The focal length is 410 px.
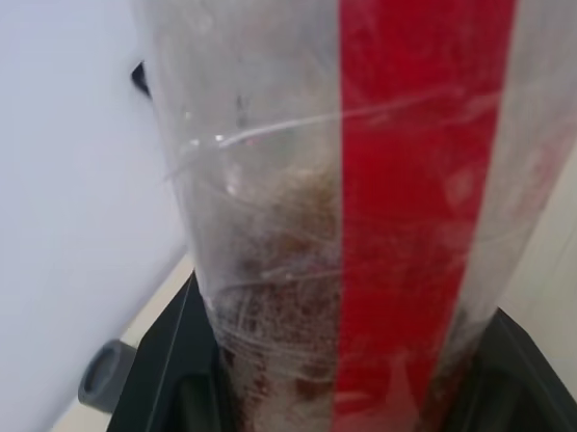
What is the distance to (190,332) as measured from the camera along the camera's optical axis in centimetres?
6.1

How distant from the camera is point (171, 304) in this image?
0.223ft

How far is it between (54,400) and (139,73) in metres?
0.374

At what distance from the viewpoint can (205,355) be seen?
0.057m

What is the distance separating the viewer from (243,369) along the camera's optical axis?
62mm

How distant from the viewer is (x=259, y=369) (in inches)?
2.44

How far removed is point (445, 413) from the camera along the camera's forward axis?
0.066m

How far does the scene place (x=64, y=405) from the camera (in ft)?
1.485

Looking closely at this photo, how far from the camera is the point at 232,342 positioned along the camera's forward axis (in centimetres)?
6.2

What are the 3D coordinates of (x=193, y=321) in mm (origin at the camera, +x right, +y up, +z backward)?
(-15, -16, -63)

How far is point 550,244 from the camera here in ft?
0.723

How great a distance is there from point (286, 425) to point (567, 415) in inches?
1.63

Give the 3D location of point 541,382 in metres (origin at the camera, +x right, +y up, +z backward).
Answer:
(0.039, -0.026, -0.064)

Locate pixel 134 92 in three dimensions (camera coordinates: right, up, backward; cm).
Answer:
(-17.2, 13.8, -45.7)
